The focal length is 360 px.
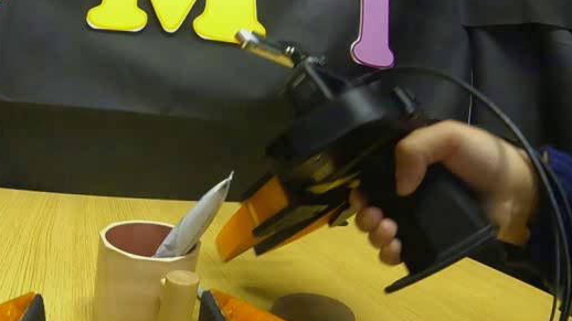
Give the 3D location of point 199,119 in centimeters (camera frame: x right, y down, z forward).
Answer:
(-15.4, -8.4, 61.7)

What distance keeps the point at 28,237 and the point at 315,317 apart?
0.34 metres

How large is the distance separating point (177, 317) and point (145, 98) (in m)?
0.47

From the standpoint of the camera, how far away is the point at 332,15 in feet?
2.29

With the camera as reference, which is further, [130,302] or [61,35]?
[61,35]

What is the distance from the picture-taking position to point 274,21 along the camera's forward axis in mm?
646

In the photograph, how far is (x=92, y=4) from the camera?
0.49 metres

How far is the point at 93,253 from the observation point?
34.7cm

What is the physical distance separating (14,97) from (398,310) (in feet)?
2.18

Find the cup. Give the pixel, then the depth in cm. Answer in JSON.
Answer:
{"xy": [135, 286], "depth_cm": 19.7}

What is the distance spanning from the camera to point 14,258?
0.885 ft

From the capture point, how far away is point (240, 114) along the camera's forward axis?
0.66 m

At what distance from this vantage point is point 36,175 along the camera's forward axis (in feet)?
1.62

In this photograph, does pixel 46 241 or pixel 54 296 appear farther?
pixel 46 241

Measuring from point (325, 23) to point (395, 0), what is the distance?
0.888 feet

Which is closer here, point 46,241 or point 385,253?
point 385,253

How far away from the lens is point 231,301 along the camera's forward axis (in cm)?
14.3

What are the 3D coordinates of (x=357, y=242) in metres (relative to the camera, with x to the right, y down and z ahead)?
(0.136, 0.157, 0.609)
